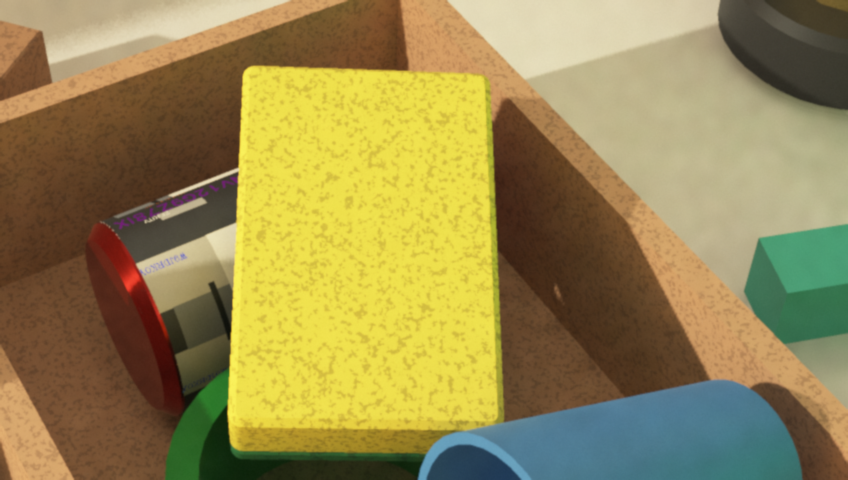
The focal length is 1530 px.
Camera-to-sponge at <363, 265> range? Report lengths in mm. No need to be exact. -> 426
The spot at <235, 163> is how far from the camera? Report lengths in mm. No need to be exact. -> 559
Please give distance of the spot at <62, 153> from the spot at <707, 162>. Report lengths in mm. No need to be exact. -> 245
